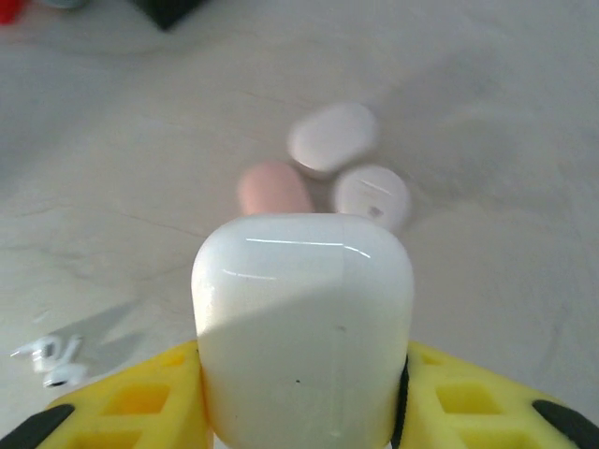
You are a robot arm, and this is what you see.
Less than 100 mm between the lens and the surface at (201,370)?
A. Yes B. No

A

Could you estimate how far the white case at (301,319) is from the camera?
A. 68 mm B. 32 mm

A

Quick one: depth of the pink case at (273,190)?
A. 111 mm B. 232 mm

B

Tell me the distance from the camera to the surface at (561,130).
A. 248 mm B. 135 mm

A

